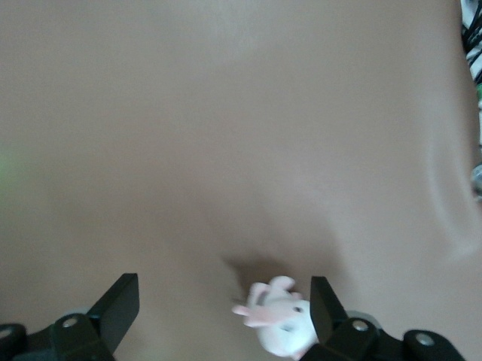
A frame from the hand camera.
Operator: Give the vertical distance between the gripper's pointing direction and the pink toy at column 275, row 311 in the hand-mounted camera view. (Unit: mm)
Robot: 216 millimetres down.
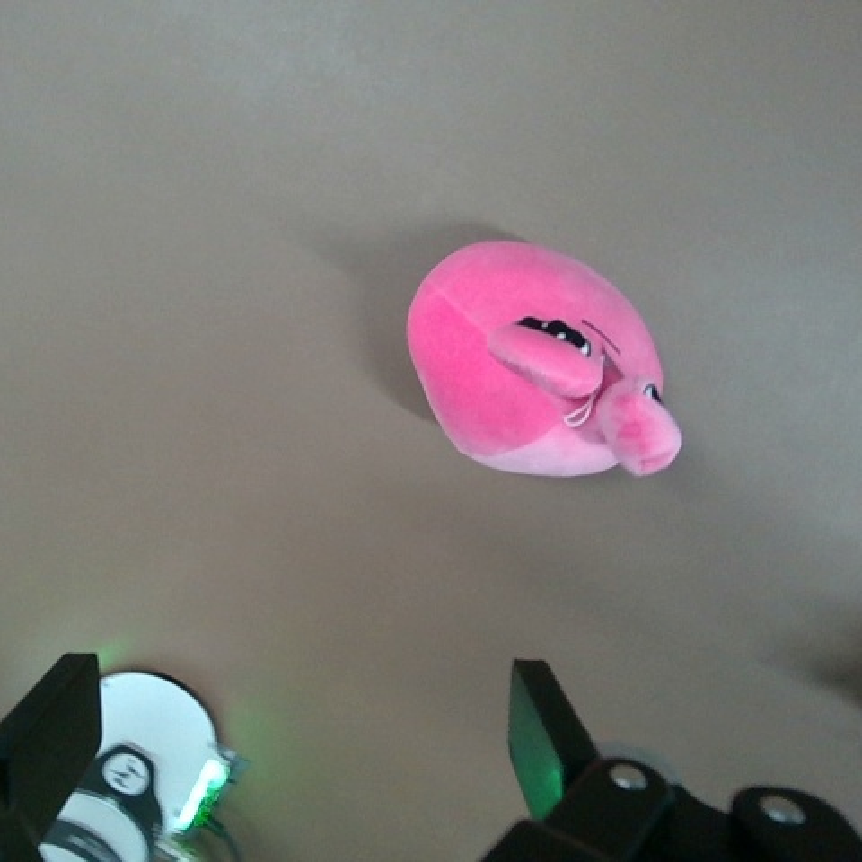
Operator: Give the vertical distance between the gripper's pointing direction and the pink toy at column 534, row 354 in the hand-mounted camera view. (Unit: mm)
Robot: 88 millimetres up.
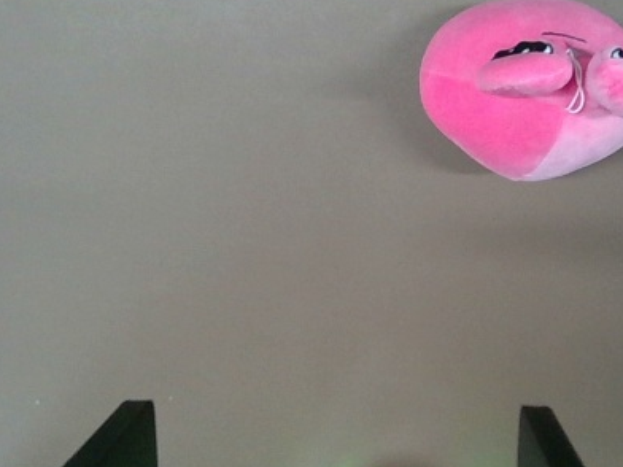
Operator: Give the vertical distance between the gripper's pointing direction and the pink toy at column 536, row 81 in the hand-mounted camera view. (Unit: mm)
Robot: 124 millimetres up.
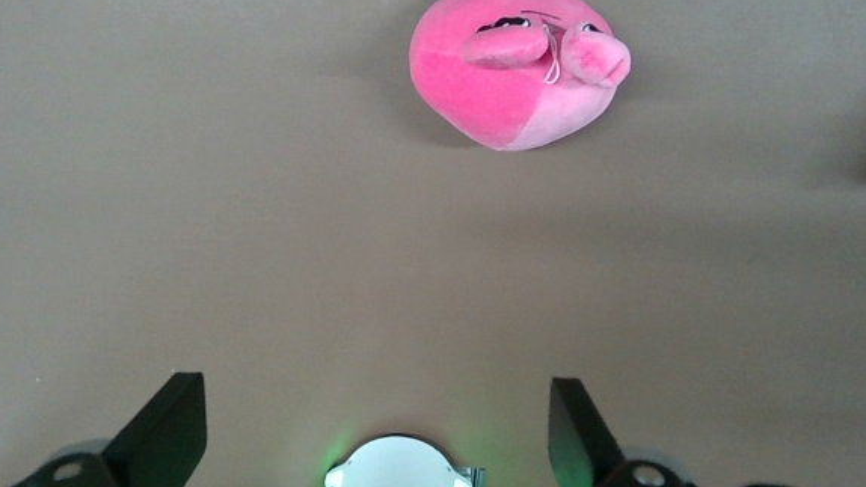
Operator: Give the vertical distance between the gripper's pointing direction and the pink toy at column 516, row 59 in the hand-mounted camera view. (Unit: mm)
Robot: 134 millimetres up.
